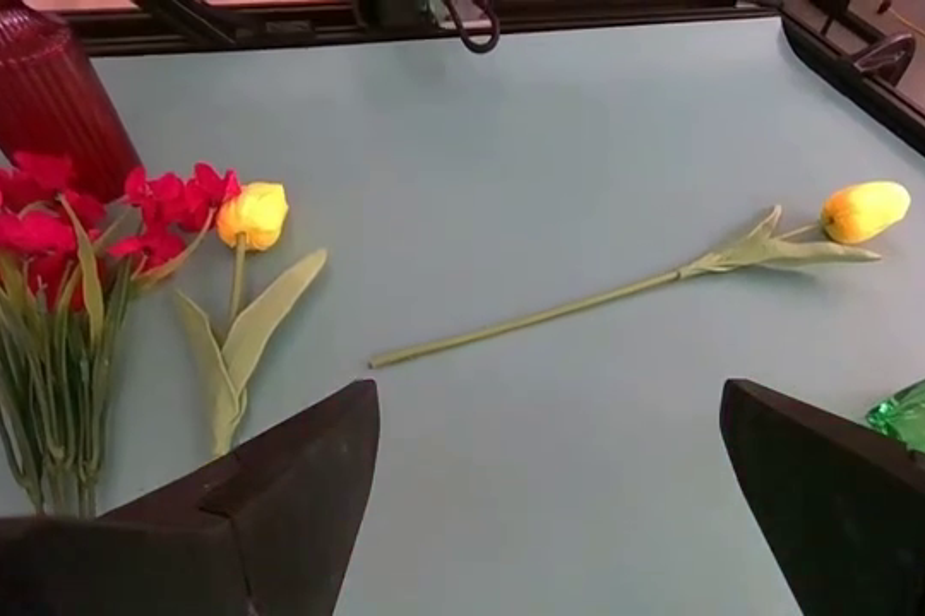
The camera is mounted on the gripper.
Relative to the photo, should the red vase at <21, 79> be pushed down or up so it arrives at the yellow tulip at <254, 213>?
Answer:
down
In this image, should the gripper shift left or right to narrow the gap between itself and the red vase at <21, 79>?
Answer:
left
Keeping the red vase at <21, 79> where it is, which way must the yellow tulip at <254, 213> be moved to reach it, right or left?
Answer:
left
